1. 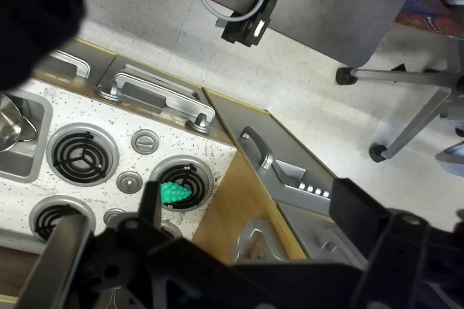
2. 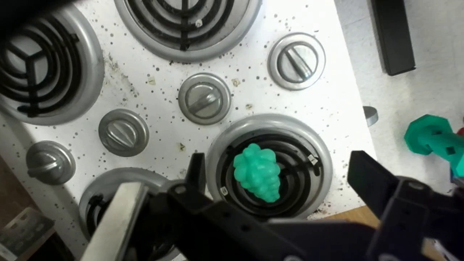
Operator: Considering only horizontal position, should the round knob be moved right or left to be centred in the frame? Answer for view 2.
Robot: Right.
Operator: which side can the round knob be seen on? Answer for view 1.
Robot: Left.
